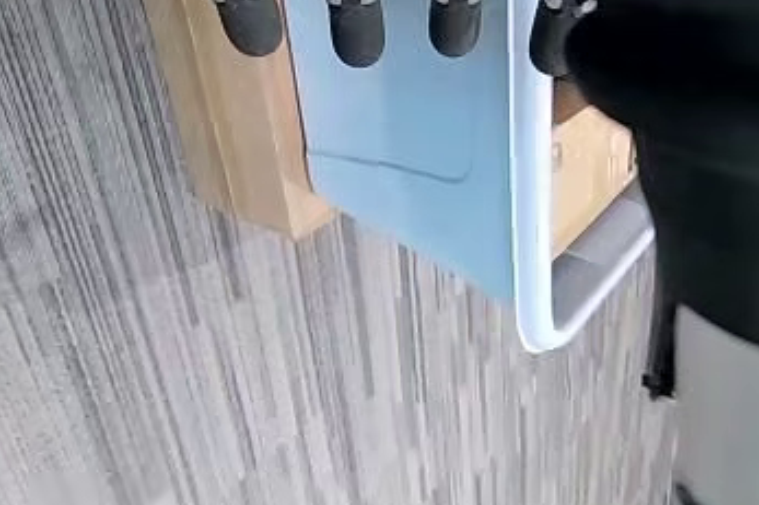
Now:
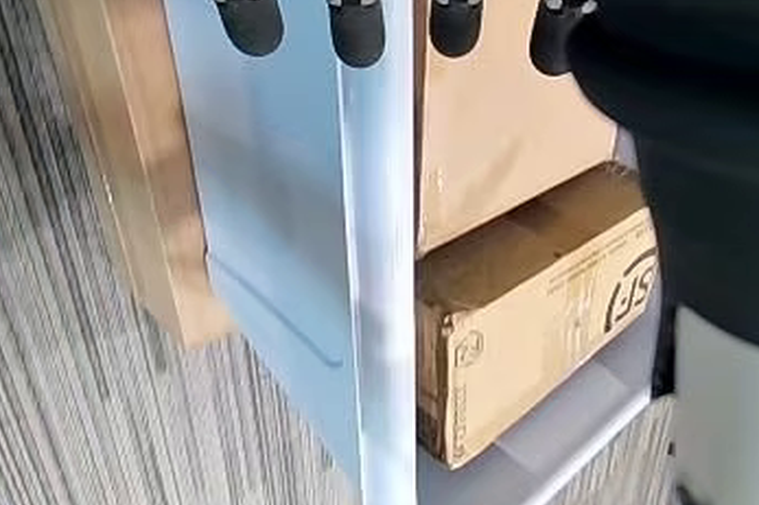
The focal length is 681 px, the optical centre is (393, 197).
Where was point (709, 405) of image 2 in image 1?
on the gripper
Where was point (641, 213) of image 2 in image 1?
hidden
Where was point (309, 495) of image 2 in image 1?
[359, 421]
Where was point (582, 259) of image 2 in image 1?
hidden
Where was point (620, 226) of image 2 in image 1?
hidden
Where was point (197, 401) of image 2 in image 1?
[266, 327]
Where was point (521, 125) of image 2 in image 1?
out of view
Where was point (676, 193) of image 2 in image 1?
on the gripper
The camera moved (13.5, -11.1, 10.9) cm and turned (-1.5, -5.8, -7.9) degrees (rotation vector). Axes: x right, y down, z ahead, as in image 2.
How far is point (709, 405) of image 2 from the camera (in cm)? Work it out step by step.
Match in image 1: it moves with the camera, so can't triangulate
Depth by eye ≈ 7.3 cm
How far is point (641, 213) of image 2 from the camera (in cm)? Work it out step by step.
Match in image 1: hidden, so can't triangulate
Depth by eye ≈ 46.8 cm
